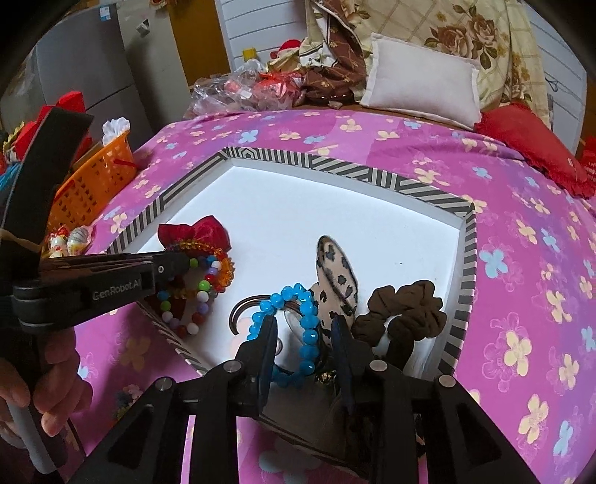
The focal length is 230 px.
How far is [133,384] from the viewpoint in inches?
5.51

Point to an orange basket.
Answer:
(93, 186)

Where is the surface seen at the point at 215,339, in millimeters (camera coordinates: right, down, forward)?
(-64, 58, 161)

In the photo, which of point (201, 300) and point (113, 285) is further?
point (201, 300)

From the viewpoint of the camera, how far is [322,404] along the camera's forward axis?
0.405ft

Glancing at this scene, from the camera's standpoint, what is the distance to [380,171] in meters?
0.205

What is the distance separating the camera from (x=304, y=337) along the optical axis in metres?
0.133

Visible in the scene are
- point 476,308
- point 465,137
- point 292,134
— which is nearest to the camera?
point 476,308

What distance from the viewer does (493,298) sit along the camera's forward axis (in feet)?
0.477

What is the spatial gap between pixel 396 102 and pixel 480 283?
0.660 meters

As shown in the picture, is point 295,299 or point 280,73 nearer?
point 295,299

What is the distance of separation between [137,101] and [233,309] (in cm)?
142.4

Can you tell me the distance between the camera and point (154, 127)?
121.1 cm

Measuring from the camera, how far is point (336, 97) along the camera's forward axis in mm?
600

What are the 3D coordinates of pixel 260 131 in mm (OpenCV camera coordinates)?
(-82, -278, 417)

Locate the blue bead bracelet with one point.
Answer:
[294, 320]

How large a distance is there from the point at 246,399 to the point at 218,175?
0.317m

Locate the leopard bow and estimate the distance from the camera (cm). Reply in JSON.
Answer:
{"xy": [335, 272], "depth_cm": 12.9}

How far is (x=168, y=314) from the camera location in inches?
6.38

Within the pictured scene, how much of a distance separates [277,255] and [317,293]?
7.0 centimetres
